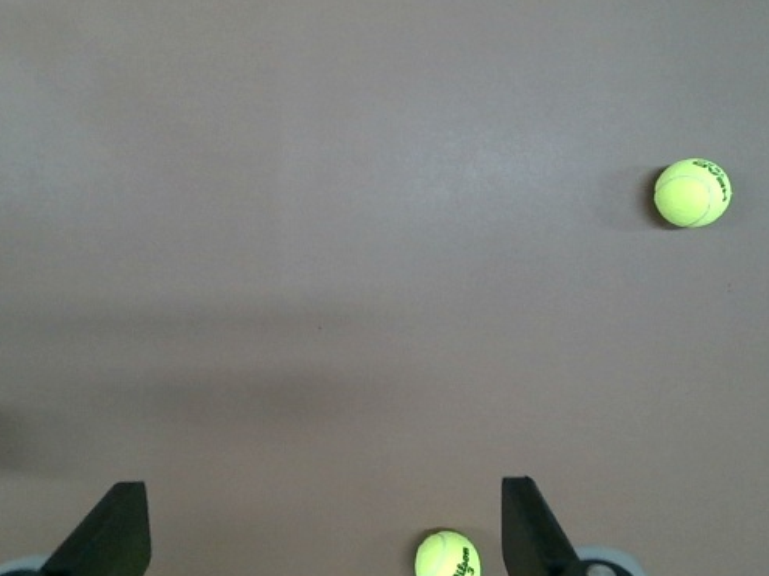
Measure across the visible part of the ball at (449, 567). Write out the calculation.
True size: about 6.8 cm
Endpoints: (414, 567), (480, 567)
Size in the image = 480 - 414 = 66 px
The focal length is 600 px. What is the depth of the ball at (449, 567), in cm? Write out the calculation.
Distance from the camera = focal length * true size / size in the image = 600 * 6.8 / 66 = 61.8 cm
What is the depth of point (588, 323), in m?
0.632
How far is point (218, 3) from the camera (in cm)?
61.7
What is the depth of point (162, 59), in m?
0.624
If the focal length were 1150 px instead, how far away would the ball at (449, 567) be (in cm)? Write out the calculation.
Distance from the camera = focal length * true size / size in the image = 1150 * 6.8 / 66 = 118.5 cm
